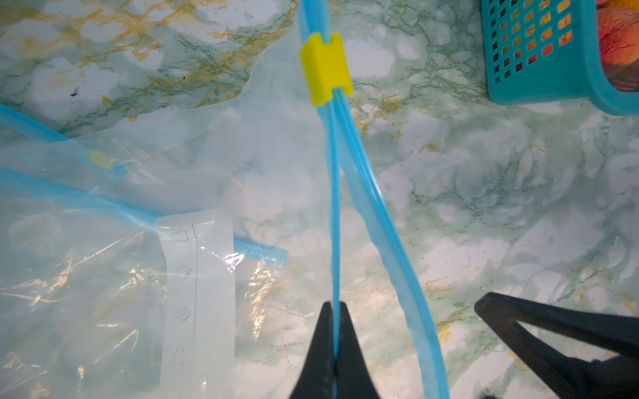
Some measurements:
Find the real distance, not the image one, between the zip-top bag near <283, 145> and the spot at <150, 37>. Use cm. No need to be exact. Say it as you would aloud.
fourteen centimetres
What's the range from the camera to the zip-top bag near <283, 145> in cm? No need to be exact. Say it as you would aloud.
twenty centimetres
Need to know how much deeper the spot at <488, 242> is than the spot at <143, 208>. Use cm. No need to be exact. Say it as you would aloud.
six centimetres
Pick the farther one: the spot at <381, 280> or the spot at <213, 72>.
the spot at <381, 280>
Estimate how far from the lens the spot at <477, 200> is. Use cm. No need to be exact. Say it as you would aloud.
twenty-four centimetres
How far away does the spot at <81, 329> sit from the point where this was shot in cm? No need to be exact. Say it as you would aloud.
eighteen centimetres
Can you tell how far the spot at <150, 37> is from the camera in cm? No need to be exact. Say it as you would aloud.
eighteen centimetres
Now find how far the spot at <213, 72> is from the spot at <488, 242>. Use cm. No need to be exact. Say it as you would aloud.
thirty-two centimetres
